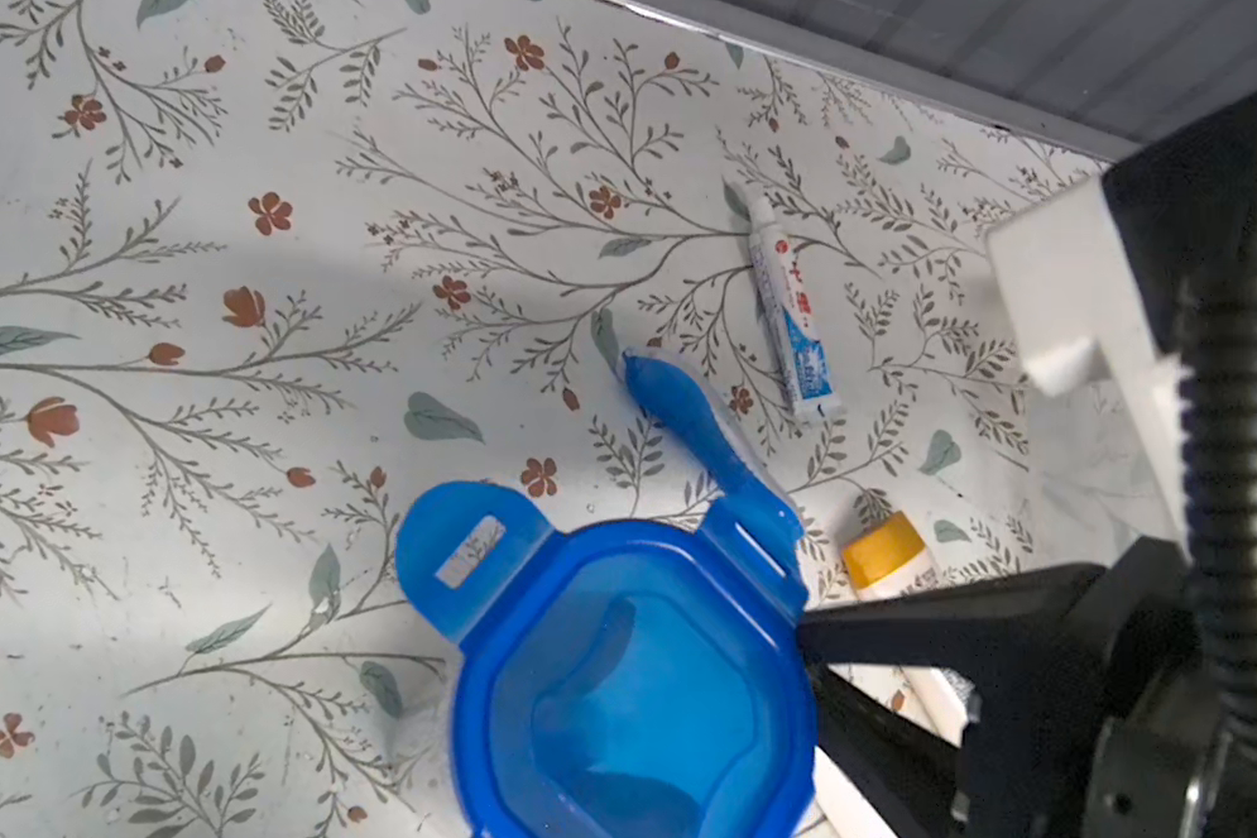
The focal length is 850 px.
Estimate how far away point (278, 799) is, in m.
0.282
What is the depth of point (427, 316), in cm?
34.4
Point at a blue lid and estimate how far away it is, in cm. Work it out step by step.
Pixel: (636, 712)
Edge pixels: (457, 684), (800, 658)
Size in pixels = sqrt((800 - 457)**2 + (684 - 658)**2) = 344 px
Real size ~ 7.6 cm
Depth = focal length * real size / size in pixels = 850 * 7.6 / 344 = 18.8 cm
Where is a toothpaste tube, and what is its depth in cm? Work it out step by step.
Pixel: (778, 279)
Edge pixels: (755, 194), (815, 412)
Size in pixels = sqrt((815 - 755)**2 + (412 - 194)**2) = 226 px
Real size ~ 10.2 cm
Depth = focal length * real size / size in pixels = 850 * 10.2 / 226 = 38.4 cm
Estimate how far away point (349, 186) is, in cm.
34.5
